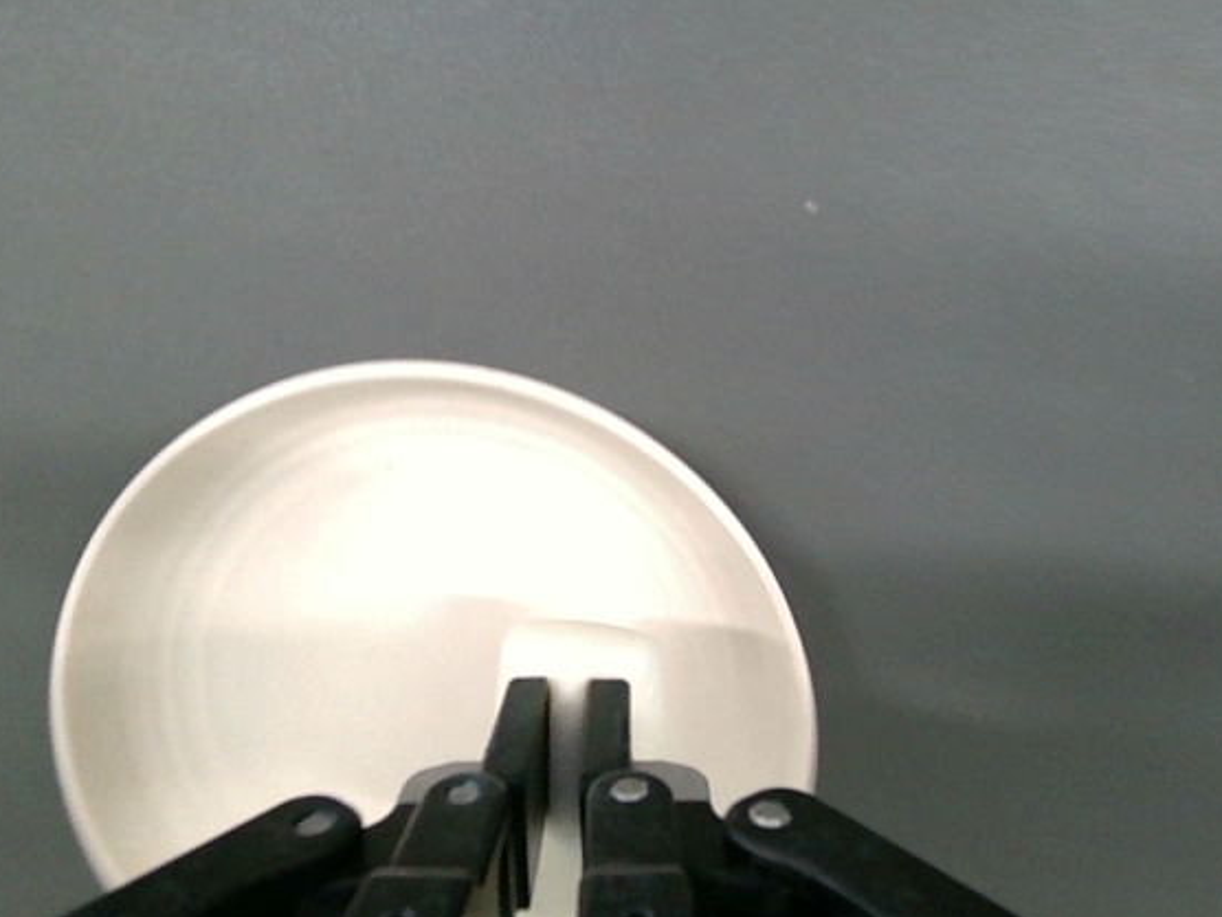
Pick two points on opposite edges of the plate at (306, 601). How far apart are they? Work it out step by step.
Physical span ≈ 15.7 cm
Opposite edges: (55, 647), (761, 558)
Apparent span = √((761 - 55)² + (647 - 558)²) = 712 px
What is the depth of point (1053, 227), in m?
0.214
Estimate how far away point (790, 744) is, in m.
0.181
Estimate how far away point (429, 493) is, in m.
0.205
